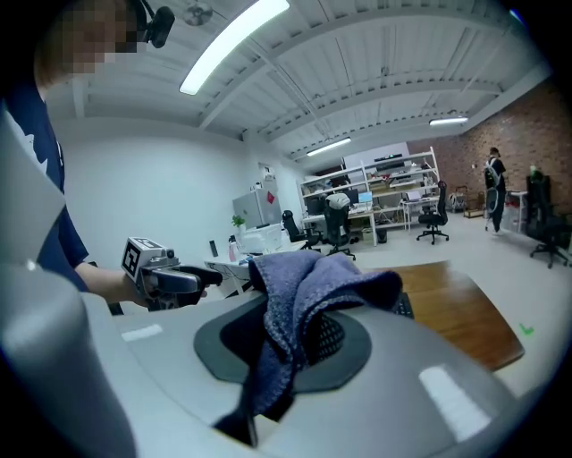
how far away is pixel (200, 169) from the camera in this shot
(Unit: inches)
Approximately 63.5 in.
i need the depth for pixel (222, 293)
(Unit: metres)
Approximately 1.665 m.
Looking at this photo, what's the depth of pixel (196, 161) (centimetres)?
Approximately 155.9 cm.
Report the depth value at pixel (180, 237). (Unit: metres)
Approximately 1.345 m.
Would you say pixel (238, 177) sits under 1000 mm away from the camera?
No.
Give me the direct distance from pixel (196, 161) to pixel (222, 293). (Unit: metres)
Approximately 1.889 m.
